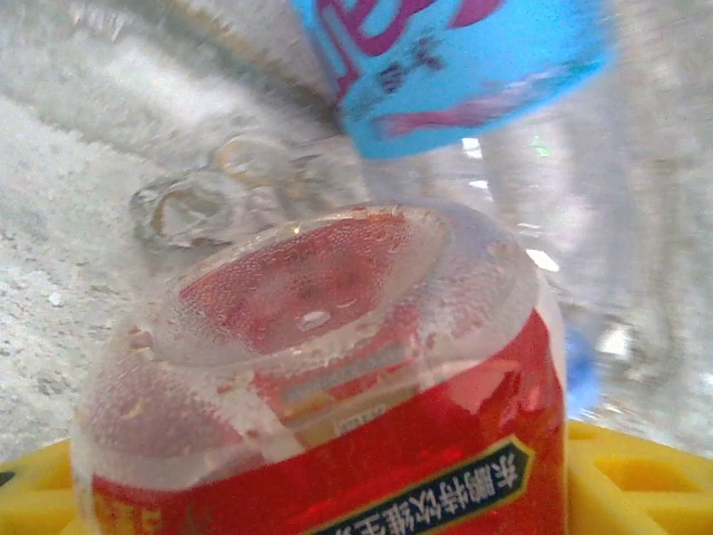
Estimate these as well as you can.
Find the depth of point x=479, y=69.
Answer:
around 8.4 cm
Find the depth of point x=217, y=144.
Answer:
around 13.3 cm
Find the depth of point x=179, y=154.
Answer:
around 13.0 cm
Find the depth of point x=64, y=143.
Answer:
around 11.8 cm
